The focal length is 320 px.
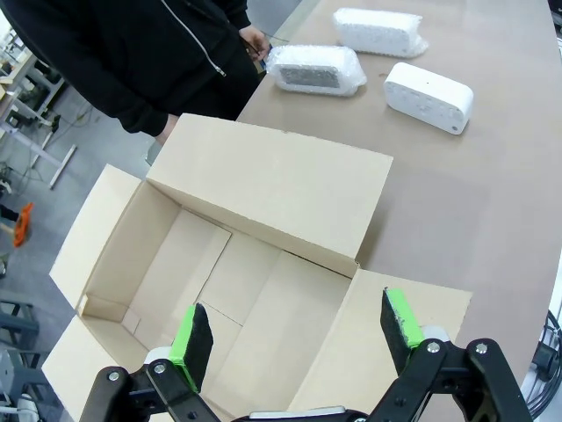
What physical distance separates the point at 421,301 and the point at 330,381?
0.375 feet

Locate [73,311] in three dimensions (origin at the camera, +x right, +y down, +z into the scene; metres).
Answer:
(-1.400, 0.654, 1.763)

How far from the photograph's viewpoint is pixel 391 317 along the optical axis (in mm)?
118

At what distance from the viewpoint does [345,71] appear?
46.8 centimetres

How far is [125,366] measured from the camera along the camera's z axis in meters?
0.360

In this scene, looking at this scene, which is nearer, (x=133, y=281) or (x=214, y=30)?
(x=133, y=281)

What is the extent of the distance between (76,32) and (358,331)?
0.722 m

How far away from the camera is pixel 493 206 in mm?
372

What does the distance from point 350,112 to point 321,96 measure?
0.070 metres

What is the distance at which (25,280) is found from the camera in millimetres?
2129

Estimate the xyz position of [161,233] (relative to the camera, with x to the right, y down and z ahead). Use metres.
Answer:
(-0.209, 0.032, 0.530)

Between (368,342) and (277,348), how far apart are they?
0.553 feet

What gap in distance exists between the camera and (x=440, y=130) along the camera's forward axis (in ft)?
1.451

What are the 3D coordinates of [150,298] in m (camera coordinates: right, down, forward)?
(-0.223, 0.143, 0.502)

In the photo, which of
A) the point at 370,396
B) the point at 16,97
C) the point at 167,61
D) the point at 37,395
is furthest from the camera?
the point at 16,97

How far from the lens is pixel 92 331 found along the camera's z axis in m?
0.397

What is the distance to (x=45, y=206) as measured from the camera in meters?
2.384

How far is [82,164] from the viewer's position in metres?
2.364

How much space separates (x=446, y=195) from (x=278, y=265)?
0.257 m

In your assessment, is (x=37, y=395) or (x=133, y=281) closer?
(x=133, y=281)

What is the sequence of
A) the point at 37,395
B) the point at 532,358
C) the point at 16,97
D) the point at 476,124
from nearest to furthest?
1. the point at 532,358
2. the point at 476,124
3. the point at 37,395
4. the point at 16,97

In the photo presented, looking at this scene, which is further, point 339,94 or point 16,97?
point 16,97

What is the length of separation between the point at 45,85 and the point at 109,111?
3.850 meters
